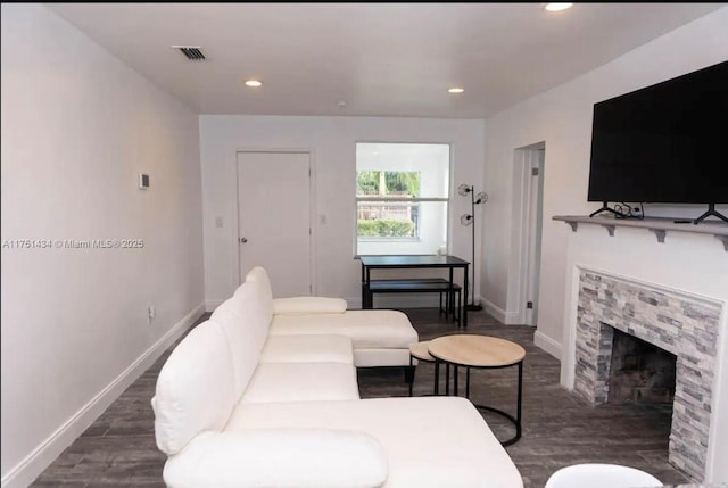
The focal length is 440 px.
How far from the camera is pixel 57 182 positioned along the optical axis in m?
2.23

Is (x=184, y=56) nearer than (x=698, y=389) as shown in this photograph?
No

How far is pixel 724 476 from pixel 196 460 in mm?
2202

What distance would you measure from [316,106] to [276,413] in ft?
11.1

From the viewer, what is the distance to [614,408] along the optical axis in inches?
111

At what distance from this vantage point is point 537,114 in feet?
13.3

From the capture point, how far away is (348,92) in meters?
3.91

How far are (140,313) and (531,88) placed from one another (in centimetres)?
362

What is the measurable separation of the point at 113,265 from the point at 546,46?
3.04 meters

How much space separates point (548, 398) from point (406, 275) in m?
2.61

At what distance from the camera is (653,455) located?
232 centimetres

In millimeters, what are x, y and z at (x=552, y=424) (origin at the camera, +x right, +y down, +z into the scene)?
(1120, 1076, 2637)

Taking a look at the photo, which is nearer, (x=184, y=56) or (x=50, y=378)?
(x=50, y=378)

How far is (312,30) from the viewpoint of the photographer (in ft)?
7.98

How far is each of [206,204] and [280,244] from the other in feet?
3.16

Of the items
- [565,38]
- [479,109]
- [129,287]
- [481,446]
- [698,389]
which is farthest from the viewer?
[479,109]

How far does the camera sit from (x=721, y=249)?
1983 millimetres

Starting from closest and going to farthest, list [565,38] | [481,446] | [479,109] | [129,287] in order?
1. [481,446]
2. [565,38]
3. [129,287]
4. [479,109]

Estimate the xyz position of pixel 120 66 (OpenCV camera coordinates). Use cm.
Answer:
(-164, -119, 297)

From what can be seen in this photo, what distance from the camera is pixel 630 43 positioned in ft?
8.85

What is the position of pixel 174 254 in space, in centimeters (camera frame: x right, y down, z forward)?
(-175, 9, 411)

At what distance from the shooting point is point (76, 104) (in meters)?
2.43

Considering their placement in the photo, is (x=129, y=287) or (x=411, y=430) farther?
(x=129, y=287)
